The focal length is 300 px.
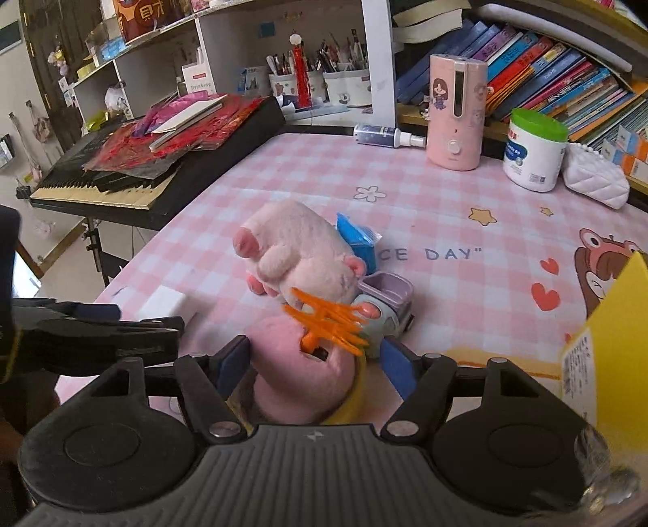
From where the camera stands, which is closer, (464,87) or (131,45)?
(464,87)

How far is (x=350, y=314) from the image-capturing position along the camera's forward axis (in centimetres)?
16.2

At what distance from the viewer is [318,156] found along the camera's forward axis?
18.44 inches

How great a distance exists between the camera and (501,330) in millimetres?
214

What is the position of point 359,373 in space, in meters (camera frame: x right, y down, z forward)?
(0.026, 0.058, 0.161)

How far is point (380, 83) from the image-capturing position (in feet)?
1.391

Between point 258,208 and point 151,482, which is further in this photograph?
point 258,208

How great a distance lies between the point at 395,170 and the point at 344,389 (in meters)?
0.344

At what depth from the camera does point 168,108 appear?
0.610 m

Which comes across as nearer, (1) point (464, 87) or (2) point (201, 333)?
(2) point (201, 333)

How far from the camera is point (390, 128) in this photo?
17.61 inches

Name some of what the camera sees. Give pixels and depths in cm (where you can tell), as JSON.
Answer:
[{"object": "orange plastic clip", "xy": [328, 320], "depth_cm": 15.6}, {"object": "yellow box", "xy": [612, 333]}, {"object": "toy truck", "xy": [385, 300], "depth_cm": 20.5}]

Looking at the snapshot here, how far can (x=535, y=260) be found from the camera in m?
0.259

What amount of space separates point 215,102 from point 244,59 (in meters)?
0.259

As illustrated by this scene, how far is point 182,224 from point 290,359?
30.6 cm

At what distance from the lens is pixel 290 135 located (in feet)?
1.821

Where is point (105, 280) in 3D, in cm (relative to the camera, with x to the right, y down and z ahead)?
(-91.7, 5.1, 111.5)

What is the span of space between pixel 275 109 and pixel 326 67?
186 millimetres
